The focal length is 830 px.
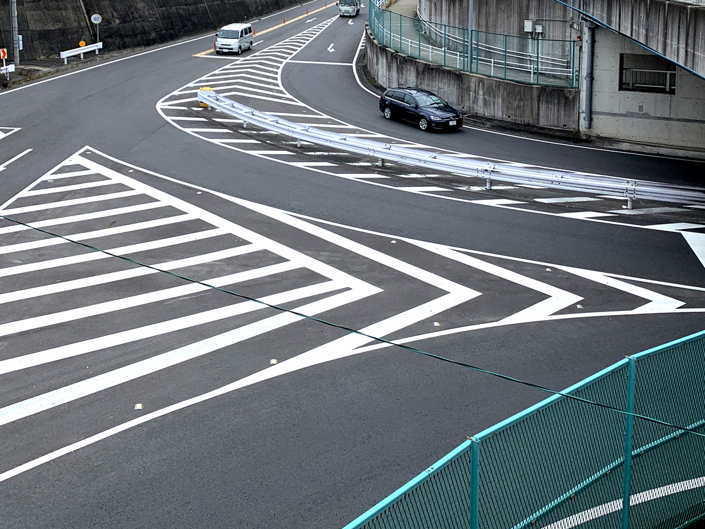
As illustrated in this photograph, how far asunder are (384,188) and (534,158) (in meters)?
6.17

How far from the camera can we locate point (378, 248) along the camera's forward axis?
736 inches

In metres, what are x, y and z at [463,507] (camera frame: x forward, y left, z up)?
(7.55, -1.01, -2.21)

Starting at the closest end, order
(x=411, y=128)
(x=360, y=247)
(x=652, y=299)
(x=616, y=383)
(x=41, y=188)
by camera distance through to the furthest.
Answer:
(x=616, y=383), (x=652, y=299), (x=360, y=247), (x=41, y=188), (x=411, y=128)

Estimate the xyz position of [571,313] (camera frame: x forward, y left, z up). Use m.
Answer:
(15.14, -3.99, -0.90)

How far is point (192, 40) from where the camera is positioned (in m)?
53.8

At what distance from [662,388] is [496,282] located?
25.7ft

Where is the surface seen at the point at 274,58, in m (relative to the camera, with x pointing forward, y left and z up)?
(46.74, 4.42, 11.63)

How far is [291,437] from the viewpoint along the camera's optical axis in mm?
10876

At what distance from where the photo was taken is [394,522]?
6.94m

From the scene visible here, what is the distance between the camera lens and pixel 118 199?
72.9 feet

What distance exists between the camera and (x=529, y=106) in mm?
30683

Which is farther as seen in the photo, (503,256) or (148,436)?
(503,256)

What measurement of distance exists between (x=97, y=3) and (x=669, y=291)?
4113 centimetres

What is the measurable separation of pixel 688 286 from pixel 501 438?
34.3ft

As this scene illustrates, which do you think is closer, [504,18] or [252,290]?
[252,290]

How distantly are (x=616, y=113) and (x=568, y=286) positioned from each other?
14664 millimetres

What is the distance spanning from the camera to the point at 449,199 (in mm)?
22477

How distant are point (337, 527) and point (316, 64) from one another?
38.4m

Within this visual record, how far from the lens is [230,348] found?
44.9 ft

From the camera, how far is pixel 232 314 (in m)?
15.1

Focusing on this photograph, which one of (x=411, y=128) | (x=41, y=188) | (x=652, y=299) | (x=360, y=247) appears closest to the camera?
(x=652, y=299)

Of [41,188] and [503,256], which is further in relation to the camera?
[41,188]
